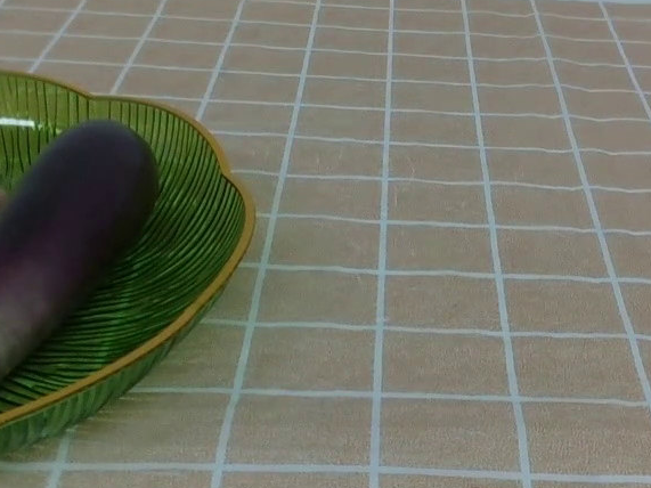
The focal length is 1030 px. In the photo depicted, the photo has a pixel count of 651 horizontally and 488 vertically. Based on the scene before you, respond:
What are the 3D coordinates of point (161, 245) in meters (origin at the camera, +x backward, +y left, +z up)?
(-0.417, 0.064, -0.001)

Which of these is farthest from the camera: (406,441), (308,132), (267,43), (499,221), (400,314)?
(267,43)

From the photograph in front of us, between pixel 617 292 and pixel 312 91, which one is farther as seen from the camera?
pixel 312 91

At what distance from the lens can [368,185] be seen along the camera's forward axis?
489mm

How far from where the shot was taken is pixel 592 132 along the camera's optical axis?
544mm

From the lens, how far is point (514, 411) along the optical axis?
35.1cm

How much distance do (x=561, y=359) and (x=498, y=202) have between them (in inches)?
4.72

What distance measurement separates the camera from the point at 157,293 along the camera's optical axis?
0.396 meters

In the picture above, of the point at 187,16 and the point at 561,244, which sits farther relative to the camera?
the point at 187,16

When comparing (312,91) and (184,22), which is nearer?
(312,91)

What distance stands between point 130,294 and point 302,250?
7.6 cm

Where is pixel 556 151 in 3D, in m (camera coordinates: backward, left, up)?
(-0.524, -0.118, 0.048)

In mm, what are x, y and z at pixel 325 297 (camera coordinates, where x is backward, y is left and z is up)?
(-410, 0, -21)

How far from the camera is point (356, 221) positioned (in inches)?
18.14

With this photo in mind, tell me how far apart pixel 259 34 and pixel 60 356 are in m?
0.328

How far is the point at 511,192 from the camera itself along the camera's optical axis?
1.597ft

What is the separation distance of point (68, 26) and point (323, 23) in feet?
0.503

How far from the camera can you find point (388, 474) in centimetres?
32.5

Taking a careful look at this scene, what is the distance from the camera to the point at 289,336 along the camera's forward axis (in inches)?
15.25

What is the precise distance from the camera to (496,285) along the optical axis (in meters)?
0.418

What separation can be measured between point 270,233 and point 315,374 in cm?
10.0

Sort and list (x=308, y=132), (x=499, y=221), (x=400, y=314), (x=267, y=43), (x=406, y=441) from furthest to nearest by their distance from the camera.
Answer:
(x=267, y=43) → (x=308, y=132) → (x=499, y=221) → (x=400, y=314) → (x=406, y=441)

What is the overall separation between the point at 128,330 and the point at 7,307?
5.1 cm
